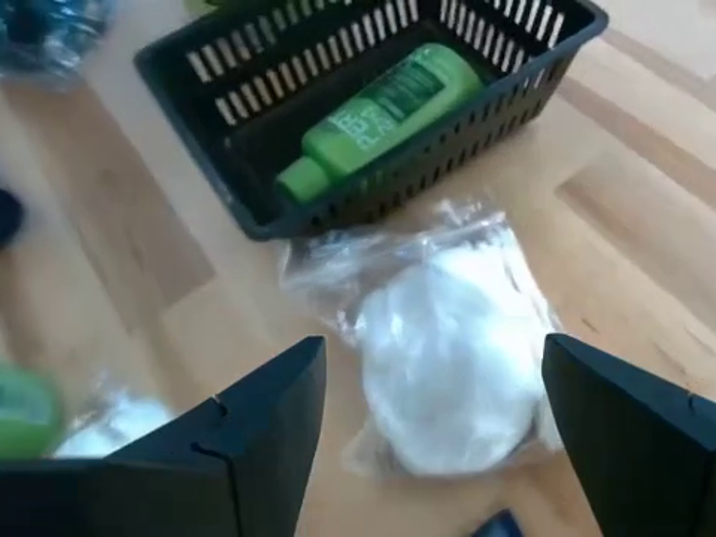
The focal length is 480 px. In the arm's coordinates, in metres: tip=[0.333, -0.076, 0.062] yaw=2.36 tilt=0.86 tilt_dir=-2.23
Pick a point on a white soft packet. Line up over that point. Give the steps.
White soft packet: pixel (442, 358)
Going straight down, the gripper lands at: (454, 402)
Error right in the picture ≈ -0.003 m
Error up in the picture ≈ 0.013 m
Picture right, in the arm's axes = (cos(yaw), sin(yaw)) = (cos(2.36), sin(2.36)) = (-0.710, 0.704)
Picture up, in the arm's axes = (-sin(yaw), cos(yaw)) = (-0.704, -0.710)
Move = error right · picture right + error up · picture up = -0.003 · (-0.710, 0.704) + 0.013 · (-0.704, -0.710) = (-0.007, -0.011) m
Goal = tip + move = (0.333, -0.076) + (-0.007, -0.011) = (0.326, -0.087) m
Length of the move = √((-0.007)² + (-0.011)²) = 0.013 m
Already lined up (within 0.02 m)? 0.013 < 0.02, so yes
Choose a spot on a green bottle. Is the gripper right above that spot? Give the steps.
Green bottle: pixel (381, 111)
Going straight down, the gripper lands at: (454, 402)
Error right in the picture ≈ -0.023 m
Error up in the picture ≈ 0.115 m
Picture right, in the arm's axes = (cos(yaw), sin(yaw)) = (cos(2.36), sin(2.36)) = (-0.710, 0.704)
Picture up, in the arm's axes = (-sin(yaw), cos(yaw)) = (-0.704, -0.710)
Move = error right · picture right + error up · picture up = -0.023 · (-0.710, 0.704) + 0.115 · (-0.704, -0.710) = (-0.065, -0.098) m
Goal = tip + move = (0.333, -0.076) + (-0.065, -0.098) = (0.268, -0.174) m
Length of the move = √((-0.065)² + (-0.098)²) = 0.118 m
Lined up (within 0.02 m)? 0.118 ≥ 0.02, so no
